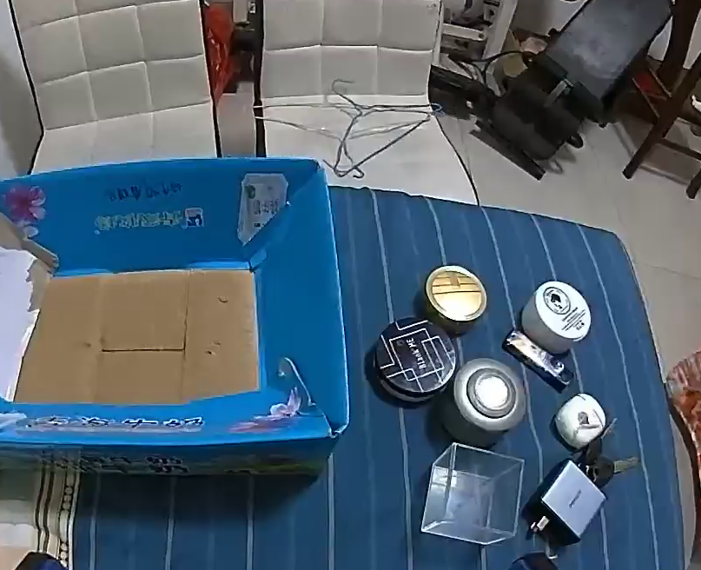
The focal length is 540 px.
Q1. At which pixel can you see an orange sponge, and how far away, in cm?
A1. The camera can't see the orange sponge from here.

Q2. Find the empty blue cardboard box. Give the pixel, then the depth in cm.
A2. (305, 296), 43.0 cm

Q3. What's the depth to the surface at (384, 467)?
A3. Looks like 43.7 cm.

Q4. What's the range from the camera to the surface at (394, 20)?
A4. It's roughly 108.0 cm from the lens.

